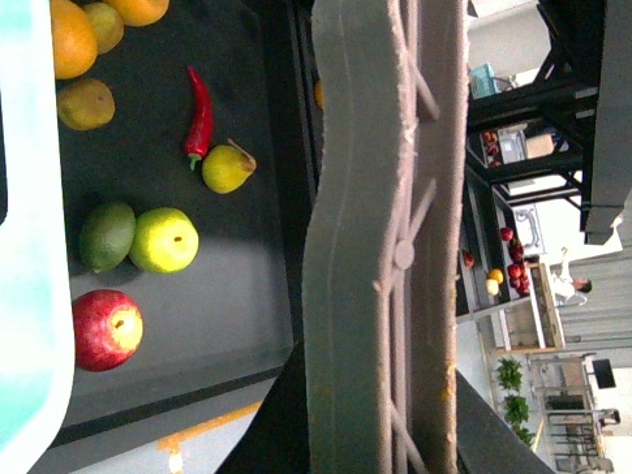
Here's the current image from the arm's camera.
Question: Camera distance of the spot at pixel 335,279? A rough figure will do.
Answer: ~7 centimetres.

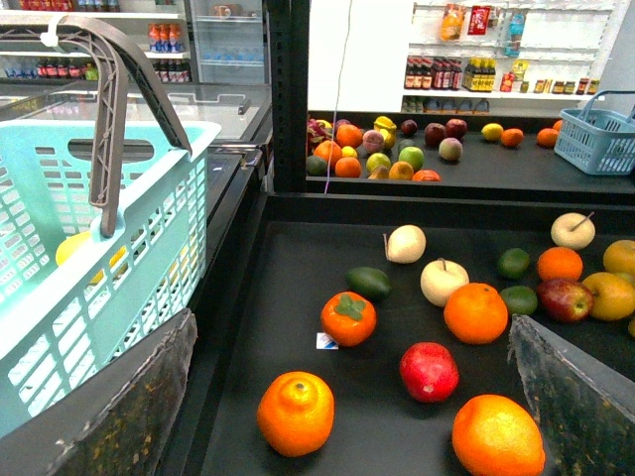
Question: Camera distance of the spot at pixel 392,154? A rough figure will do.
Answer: ~145 centimetres.

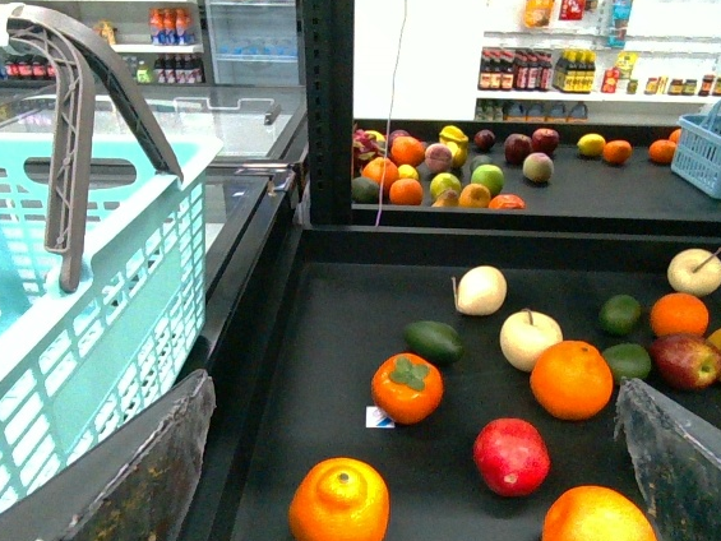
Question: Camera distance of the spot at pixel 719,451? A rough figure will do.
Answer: ~8 centimetres.

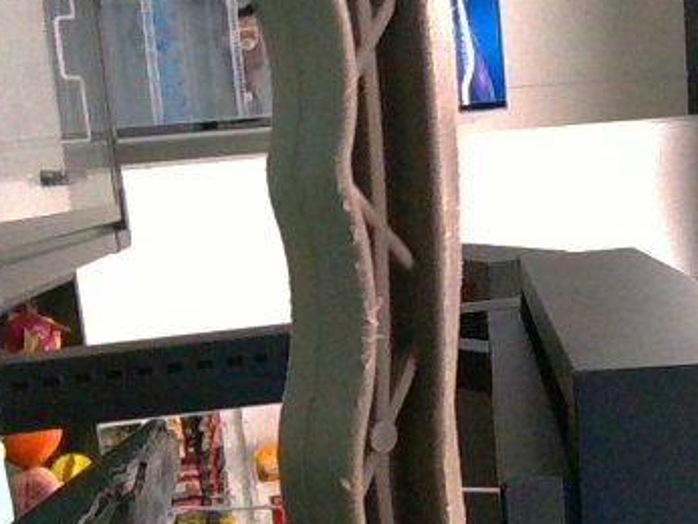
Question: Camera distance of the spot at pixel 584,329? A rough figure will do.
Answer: ~38 centimetres.

